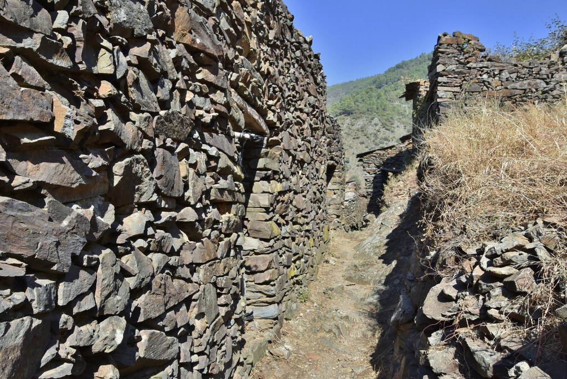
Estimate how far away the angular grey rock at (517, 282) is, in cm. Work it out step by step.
Edges: (502, 283), (536, 283)
Real size ≈ 22.4 cm
Size in pixels = 536 − 502 = 34 px
Focal length ≈ 360 px
Depth = focal length × real size / size in pixels = 360 × 22.4 / 34 = 237.2 cm
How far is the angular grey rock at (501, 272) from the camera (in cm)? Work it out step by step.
Edges: (485, 271), (518, 270)
Real size ≈ 23.6 cm
Size in pixels = √((518 − 485)² + (271 − 270)²) = 33 px
Depth = focal length × real size / size in pixels = 360 × 23.6 / 33 = 257.5 cm
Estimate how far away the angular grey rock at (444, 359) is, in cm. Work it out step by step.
Edges: (428, 360), (457, 360)
Real size ≈ 20.3 cm
Size in pixels = 457 − 428 = 29 px
Depth = focal length × real size / size in pixels = 360 × 20.3 / 29 = 252.0 cm
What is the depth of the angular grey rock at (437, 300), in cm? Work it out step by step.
Edges: (439, 283), (439, 321)
Real size ≈ 30.9 cm
Size in pixels = 321 − 283 = 38 px
Depth = focal length × real size / size in pixels = 360 × 30.9 / 38 = 292.7 cm
